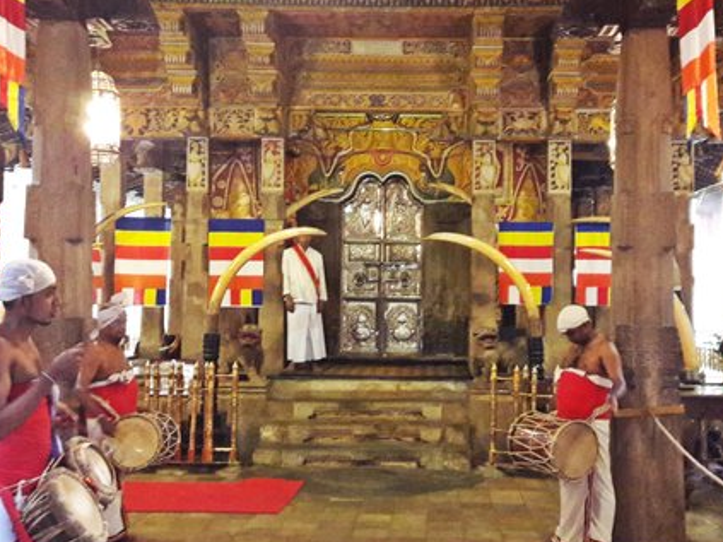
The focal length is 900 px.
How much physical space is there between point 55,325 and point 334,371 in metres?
5.83

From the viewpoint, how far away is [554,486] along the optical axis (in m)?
9.63

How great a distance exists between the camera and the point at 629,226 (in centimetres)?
731

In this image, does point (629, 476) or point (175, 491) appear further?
point (175, 491)

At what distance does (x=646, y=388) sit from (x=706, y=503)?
2.55m

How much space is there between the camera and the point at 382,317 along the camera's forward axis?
14.3m

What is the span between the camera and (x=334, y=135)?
1324 cm

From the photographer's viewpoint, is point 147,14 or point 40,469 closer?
point 40,469

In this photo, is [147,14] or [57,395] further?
[147,14]

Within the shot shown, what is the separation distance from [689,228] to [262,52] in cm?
669

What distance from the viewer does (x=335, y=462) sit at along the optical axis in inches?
421

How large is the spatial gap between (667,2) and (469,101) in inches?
205

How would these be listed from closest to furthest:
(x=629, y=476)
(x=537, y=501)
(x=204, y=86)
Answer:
(x=629, y=476) < (x=537, y=501) < (x=204, y=86)

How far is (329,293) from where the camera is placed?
1430 centimetres

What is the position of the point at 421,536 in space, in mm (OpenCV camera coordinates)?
(505, 2221, 7589)

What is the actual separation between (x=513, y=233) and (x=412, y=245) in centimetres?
247

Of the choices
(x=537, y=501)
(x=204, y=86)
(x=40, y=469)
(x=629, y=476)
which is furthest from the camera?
(x=204, y=86)

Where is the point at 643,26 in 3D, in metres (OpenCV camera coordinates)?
(2.34, -2.02, 7.37)

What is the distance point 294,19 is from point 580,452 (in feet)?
23.9

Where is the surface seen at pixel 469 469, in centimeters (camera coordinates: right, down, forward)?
(125, 230, 1048)

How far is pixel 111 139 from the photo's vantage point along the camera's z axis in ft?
39.0

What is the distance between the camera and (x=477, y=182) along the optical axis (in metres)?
12.2

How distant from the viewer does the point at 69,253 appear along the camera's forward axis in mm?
7522
